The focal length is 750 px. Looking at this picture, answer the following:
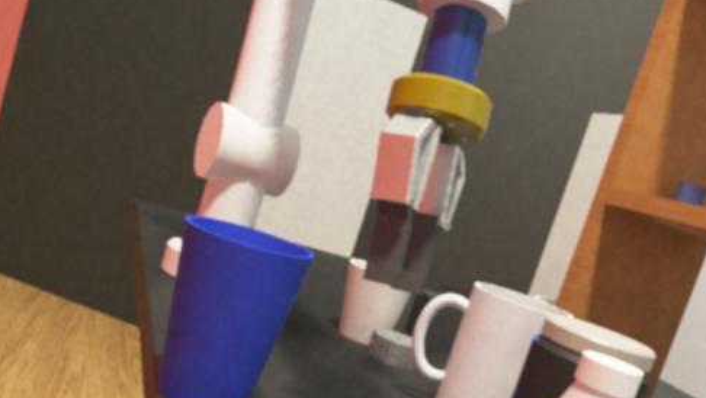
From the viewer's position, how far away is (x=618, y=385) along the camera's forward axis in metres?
0.348

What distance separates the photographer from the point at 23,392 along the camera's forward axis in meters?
2.175

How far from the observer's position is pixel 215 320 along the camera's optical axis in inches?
17.92

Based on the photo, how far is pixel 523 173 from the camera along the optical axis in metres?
2.810

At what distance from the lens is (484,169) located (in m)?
2.842

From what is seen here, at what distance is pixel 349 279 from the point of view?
2.629 feet

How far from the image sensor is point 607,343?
49.8cm

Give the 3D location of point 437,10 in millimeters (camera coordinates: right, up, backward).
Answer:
(60, 132, -539)

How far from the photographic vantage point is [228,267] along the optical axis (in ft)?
1.475

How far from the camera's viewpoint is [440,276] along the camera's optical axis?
9.409 feet
